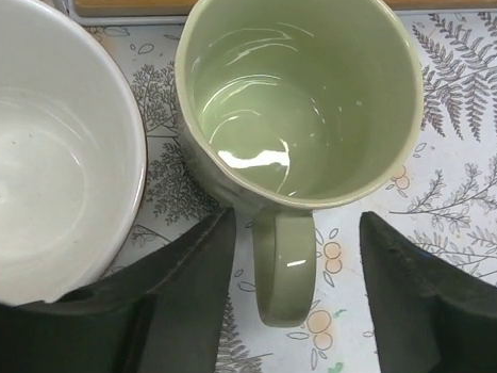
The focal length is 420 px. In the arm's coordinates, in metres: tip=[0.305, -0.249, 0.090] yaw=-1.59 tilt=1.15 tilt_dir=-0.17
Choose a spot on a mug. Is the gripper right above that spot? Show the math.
Mug: at (298, 69)
Where the gripper would land: (296, 220)
Error right in the image: about 0.011 m
Error up in the image: about 0.080 m
Image right, in the arm's axes = (cos(yaw), sin(yaw)) = (cos(-1.59), sin(-1.59)) = (-0.019, -1.000)
Image up, in the arm's axes = (-sin(yaw), cos(yaw)) = (1.000, -0.019)
Move = error right * image right + error up * image up = 0.011 * (-0.019, -1.000) + 0.080 * (1.000, -0.019) = (0.080, -0.013) m
Target = tip + move = (0.305, -0.249) + (0.080, -0.013) = (0.385, -0.262) m
Length of the move = sqrt(0.080^2 + (-0.013)^2) = 0.081 m
Lined up (within 0.02 m)? 0.081 >= 0.02, so no
